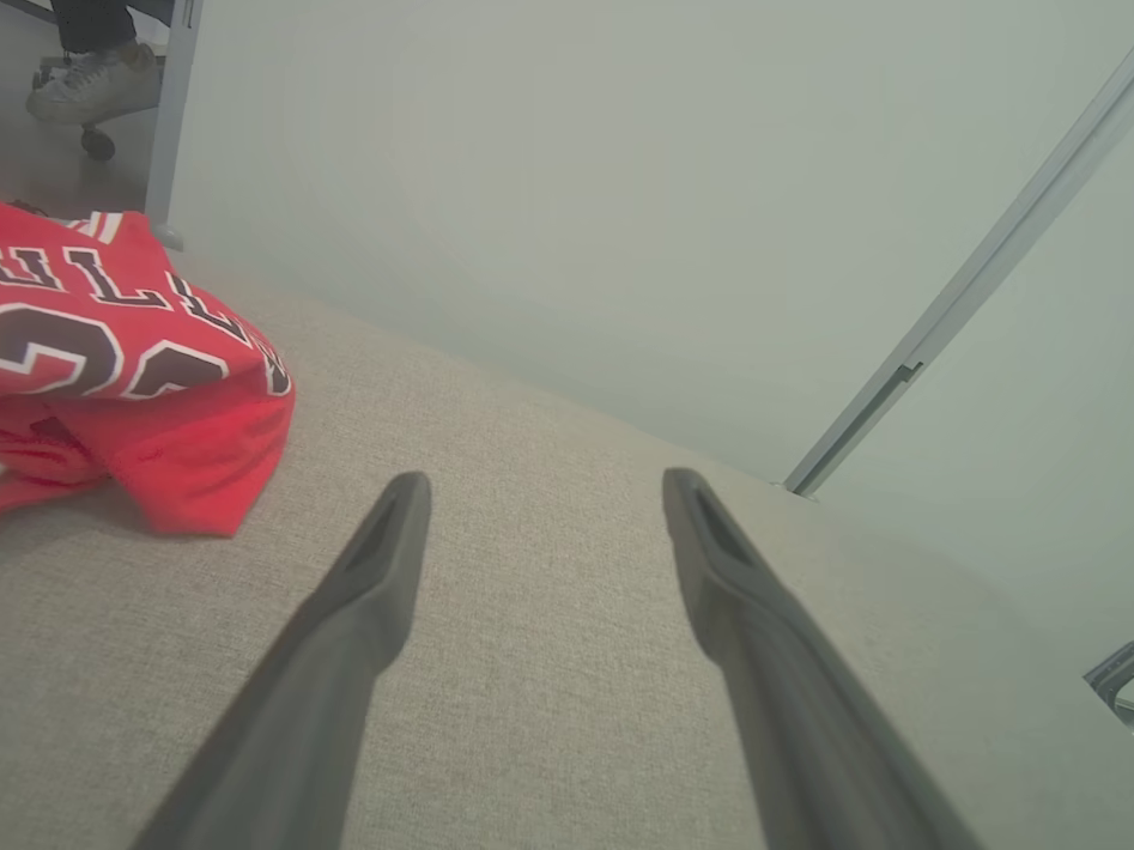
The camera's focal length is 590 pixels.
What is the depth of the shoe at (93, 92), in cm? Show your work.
True span ~ 14.1 cm
Edge pixels: (87, 54), (98, 121)
Apparent span = sqrt((98 - 87)**2 + (121 - 54)**2) = 68 px
Distance = focal length * true span / apparent span = 590 * 14.1 / 68 = 122.3 cm
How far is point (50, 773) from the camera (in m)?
0.170
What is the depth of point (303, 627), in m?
0.073
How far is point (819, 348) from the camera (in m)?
0.847
